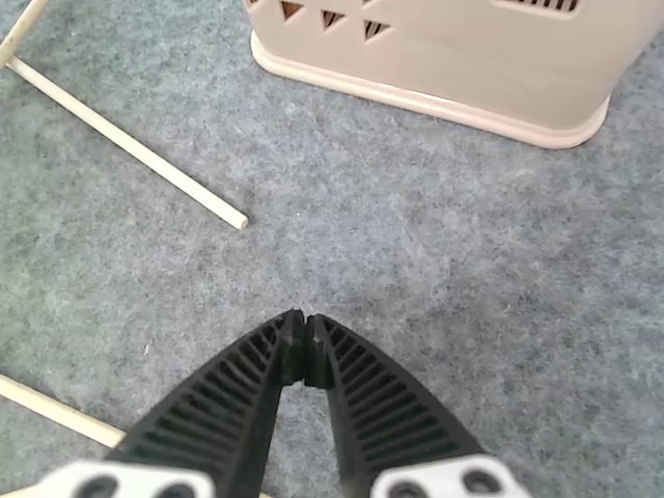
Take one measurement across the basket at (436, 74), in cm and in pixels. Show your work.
Physical size ≈ 12.6 cm
Opposite edges: (277, 74), (621, 74)
Apparent size = 621 - 277 = 344 px
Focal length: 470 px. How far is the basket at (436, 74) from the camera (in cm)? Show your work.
Distance = focal length * physical size / apparent size = 470 * 12.6 / 344 = 17.2 cm
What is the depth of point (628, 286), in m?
0.156
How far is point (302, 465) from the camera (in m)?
0.147
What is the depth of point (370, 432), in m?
0.084
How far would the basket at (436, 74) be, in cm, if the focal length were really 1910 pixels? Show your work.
Distance = focal length * physical size / apparent size = 1910 * 12.6 / 344 = 70.0 cm
